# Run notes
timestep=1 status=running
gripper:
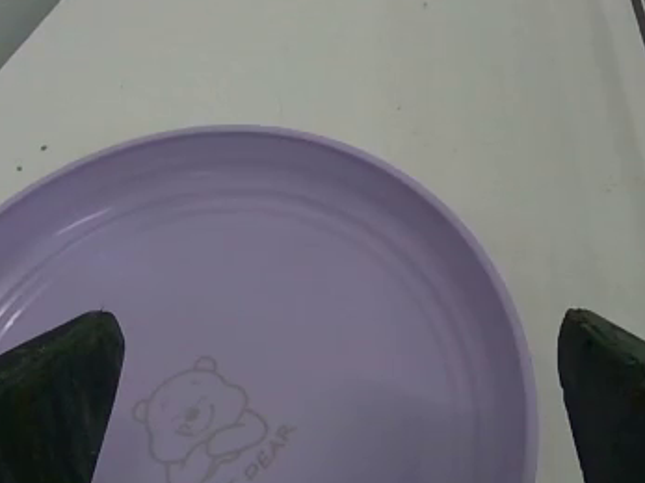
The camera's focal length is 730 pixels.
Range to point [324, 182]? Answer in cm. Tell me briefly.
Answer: Point [324, 182] sits about 27.0 centimeters away.
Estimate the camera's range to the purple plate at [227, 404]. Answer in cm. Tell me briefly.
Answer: Around 22.7 centimeters.
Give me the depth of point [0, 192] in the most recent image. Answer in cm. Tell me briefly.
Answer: Maybe 29.5 centimeters.
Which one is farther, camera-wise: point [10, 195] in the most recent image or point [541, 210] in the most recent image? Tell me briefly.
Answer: The farther one is point [10, 195] in the most recent image.
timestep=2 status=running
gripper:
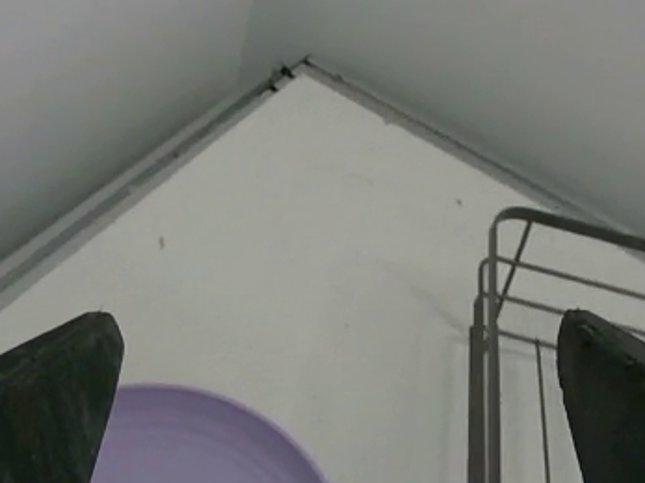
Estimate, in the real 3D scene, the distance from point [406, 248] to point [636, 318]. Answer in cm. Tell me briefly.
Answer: That's roughly 17.1 centimeters.
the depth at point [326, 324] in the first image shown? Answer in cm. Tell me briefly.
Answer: 23.7 centimeters from the camera.
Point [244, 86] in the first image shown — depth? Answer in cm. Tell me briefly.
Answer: Approximately 30.6 centimeters.
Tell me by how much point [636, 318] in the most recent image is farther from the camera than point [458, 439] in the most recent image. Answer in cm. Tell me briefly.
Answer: Around 8.7 centimeters, I think.
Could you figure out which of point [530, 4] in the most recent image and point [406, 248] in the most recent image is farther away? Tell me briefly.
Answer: point [530, 4] in the most recent image
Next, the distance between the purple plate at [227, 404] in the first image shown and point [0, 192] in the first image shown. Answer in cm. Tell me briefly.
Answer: ~13.9 centimeters
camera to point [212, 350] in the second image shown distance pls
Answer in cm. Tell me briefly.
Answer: About 42.9 centimeters from the camera.
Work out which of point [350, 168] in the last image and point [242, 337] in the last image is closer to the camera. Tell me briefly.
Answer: It's point [242, 337] in the last image.
